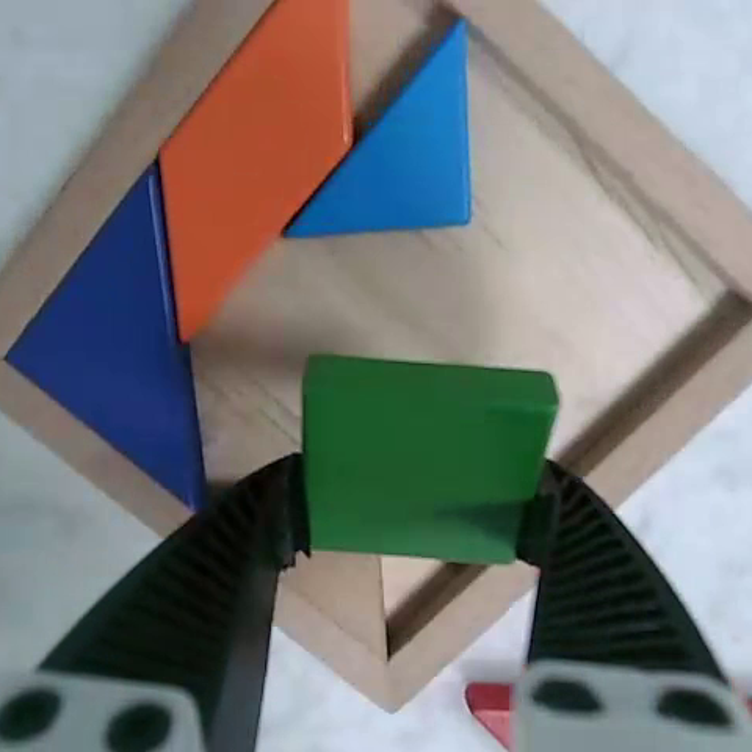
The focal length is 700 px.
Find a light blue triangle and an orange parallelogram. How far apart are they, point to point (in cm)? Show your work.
Light blue triangle: at (397, 157), depth: about 12.7 cm
Orange parallelogram: at (257, 151), depth: about 12.6 cm
Gap across the image: about 2.5 cm
Depth gap = 12.7 - 12.6 = 0.1 cm
Total distance = sqrt(gap across the image^2 + depth gap^2) = sqrt(2.5^2 + 0.1^2) = 2.5 cm
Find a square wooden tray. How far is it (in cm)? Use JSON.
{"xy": [735, 306], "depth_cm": 13.8}
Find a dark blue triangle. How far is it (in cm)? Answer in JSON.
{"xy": [108, 345], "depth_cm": 13.7}
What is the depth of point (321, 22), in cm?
12.1
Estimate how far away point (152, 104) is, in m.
0.13
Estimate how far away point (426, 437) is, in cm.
11.1
